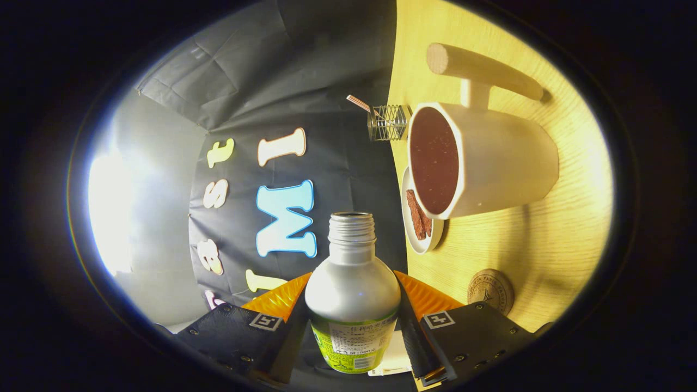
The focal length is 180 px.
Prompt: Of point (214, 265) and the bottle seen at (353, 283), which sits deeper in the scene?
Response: Point (214, 265).

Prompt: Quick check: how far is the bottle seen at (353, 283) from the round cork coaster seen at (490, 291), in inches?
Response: 6.4 inches.

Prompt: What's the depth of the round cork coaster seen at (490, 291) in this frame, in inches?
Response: 5.0 inches.

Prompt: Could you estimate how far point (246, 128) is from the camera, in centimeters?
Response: 83.2 centimeters.

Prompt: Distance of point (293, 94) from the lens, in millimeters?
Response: 718 millimeters.

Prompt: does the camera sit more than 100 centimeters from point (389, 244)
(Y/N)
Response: N.

